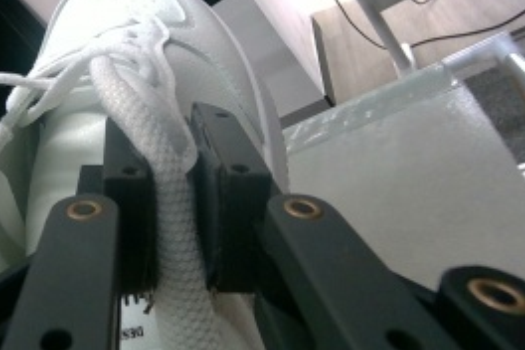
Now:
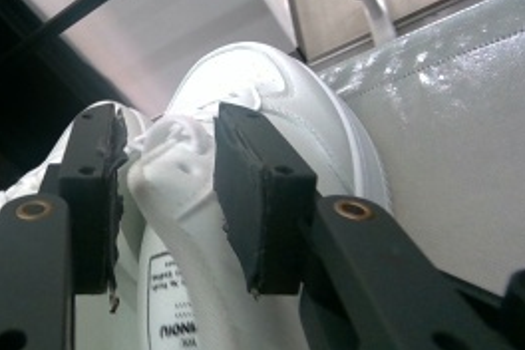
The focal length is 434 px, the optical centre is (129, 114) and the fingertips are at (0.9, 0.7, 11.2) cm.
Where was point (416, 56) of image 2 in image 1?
[365, 113]
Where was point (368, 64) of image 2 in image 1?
[332, 118]
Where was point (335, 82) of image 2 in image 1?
[308, 131]
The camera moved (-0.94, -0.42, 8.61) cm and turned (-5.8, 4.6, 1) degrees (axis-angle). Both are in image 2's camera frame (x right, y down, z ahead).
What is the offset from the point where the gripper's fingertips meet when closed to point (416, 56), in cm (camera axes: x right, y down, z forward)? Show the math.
Match in image 1: (365, 113)
Lens distortion: small
Corrected for the turn = (365, 113) rotated by (5.8, -4.6, -1) degrees = (322, 66)
Shift in x = 322 - 416 = -94 px
Pixels from centre = 322 - 129 = 193 px
Depth = (focal length * move right - pixels from centre * move ahead) / shift = (434 * (-0.94) - 193 * 8.61) / (-94) = (-407.96 - 1661.73) / (-94) = -2069.69 / (-94) = 22.0 cm
Right of the camera ≈ 14.7 cm
Down from the camera ≈ -2.9 cm
Offset = (right, down, depth) - fingertips = (14.7, -2.9, 22.0) - (0.9, 0.7, 11.2) = (13.8, -3.6, 10.8) cm
Is that point where the fingertips would close? no
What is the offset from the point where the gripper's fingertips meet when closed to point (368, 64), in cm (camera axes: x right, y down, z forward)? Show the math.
Match in image 1: (332, 118)
Lens distortion: small
Corrected for the turn = (332, 118) rotated by (5.8, -4.6, -1) degrees = (291, 71)
Shift in x = 291 - 368 = -77 px
Pixels from centre = 291 - 129 = 162 px
Depth = (focal length * move right - pixels from centre * move ahead) / shift = (434 * (-0.94) - 162 * 8.61) / (-77) = (-407.96 - 1394.82) / (-77) = -1802.78 / (-77) = 23.4 cm
Right of the camera = (x - centre x) * depth / focal length = (368 - 129) * 23.4 / 434 = 12.9 cm
Down from the camera = (y - centre y) * depth / focal length = (64 - 114) * 23.4 / 434 = -2.7 cm
Offset = (right, down, depth) - fingertips = (12.9, -2.7, 23.4) - (0.9, 0.7, 11.2) = (12.0, -3.4, 12.2) cm
Is that point where the fingertips would close? no
